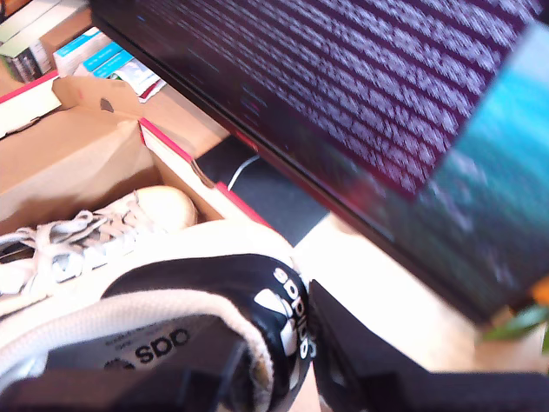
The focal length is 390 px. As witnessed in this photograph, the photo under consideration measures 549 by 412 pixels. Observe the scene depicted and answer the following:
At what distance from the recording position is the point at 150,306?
0.103 metres

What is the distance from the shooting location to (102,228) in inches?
15.09

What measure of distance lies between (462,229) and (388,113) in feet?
0.339

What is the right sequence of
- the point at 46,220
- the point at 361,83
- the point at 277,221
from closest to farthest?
1. the point at 361,83
2. the point at 46,220
3. the point at 277,221

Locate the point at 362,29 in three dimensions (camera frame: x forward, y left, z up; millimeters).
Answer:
(267, -59, 119)

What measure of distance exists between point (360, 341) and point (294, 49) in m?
0.274

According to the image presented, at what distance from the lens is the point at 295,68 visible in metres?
0.324

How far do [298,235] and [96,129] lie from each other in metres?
0.255

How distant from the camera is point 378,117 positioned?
29.5 centimetres

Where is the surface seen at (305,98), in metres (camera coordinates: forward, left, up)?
(0.334, -0.026, 0.091)

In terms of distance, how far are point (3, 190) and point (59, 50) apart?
0.297 metres

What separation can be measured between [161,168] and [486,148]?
0.332 metres

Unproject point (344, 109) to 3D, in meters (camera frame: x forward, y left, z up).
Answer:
(0.312, -0.055, 0.077)

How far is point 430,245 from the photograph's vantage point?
32.4cm

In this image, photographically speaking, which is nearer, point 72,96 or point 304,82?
point 304,82

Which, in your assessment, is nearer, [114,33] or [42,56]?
[114,33]

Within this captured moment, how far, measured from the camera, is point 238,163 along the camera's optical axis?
21.10 inches

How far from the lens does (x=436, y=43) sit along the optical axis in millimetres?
240

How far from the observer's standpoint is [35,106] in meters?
0.534

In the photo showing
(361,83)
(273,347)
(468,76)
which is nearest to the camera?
(273,347)

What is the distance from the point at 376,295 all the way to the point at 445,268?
0.146 m

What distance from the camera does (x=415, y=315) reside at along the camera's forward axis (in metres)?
0.451

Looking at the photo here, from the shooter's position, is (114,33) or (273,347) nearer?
(273,347)
